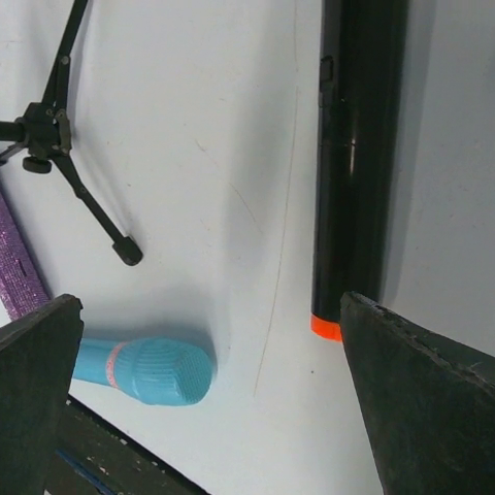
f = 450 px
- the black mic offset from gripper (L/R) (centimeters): 6.4 to the right
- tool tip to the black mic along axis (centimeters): 7.6
